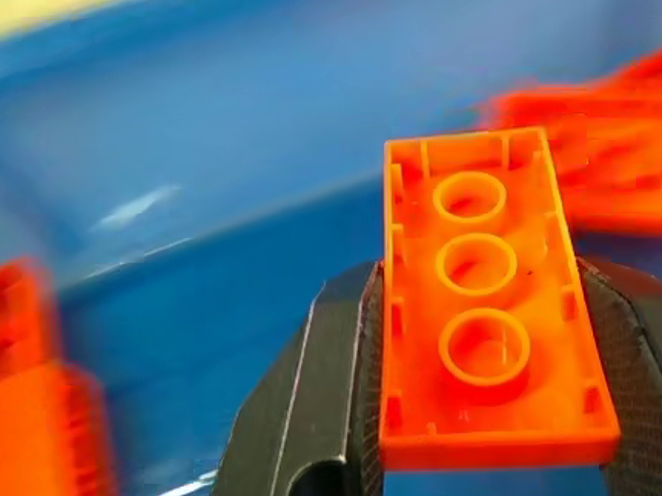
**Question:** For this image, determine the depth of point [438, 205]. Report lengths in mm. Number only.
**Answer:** 101

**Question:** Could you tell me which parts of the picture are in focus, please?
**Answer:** The held piece is fairly sharp; the background is blurred.

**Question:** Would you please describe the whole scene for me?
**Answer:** Two dark gripper fingers hold an orange toy brick, showing the three round tubes inside its underside. Behind it is a smooth, shiny blue surface that looks like the inside of a container. More orange pieces appear at the left and right, and there is a bit of yellow in the top left corner.

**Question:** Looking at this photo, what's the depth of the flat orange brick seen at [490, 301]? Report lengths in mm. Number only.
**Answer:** 88

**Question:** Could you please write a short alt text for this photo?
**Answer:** A dark gripper holds an orange toy brick with its hollow underside facing the camera, above a blue surface.

